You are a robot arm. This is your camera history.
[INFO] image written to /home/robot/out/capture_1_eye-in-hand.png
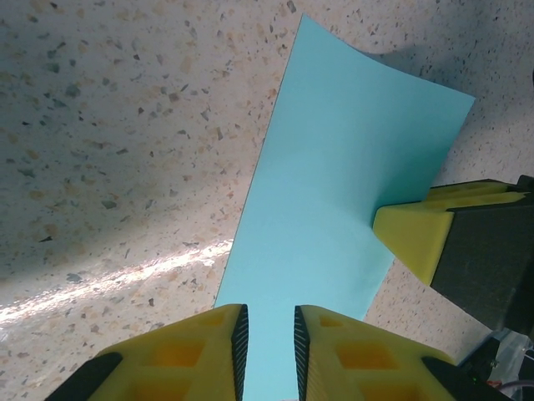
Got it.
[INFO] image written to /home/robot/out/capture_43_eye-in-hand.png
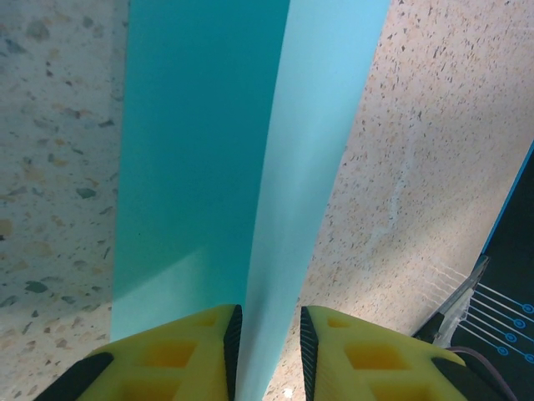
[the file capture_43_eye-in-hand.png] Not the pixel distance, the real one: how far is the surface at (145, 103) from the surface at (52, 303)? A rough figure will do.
approximately 57 millimeters
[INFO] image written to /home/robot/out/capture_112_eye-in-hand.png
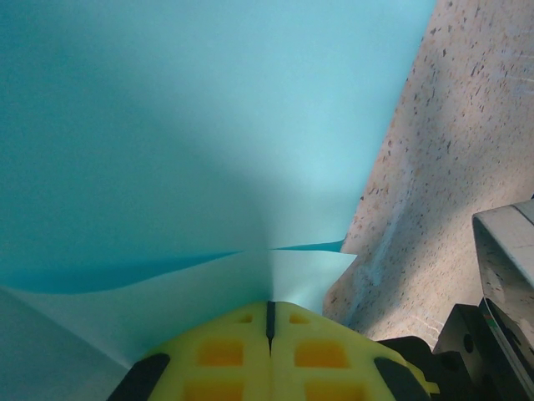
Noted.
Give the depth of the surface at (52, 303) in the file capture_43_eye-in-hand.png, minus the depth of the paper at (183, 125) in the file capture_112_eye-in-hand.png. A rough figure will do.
29 millimeters
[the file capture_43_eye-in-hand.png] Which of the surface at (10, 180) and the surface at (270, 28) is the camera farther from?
the surface at (270, 28)
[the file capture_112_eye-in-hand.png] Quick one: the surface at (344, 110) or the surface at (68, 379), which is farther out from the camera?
the surface at (344, 110)
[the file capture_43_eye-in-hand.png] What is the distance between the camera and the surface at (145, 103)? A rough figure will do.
approximately 78 millimeters
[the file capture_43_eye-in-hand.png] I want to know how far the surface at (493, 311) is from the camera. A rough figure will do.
approximately 609 millimeters
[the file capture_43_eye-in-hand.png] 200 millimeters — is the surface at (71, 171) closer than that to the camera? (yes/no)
yes
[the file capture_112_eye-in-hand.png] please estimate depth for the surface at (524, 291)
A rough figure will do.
approximately 74 millimeters
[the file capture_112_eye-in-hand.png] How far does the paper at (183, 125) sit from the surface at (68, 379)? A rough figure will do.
approximately 50 millimeters
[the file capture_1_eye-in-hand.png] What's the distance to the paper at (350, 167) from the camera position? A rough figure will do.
approximately 163 millimeters
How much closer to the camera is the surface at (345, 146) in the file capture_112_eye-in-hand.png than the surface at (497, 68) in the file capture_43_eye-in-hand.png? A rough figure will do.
149 millimeters
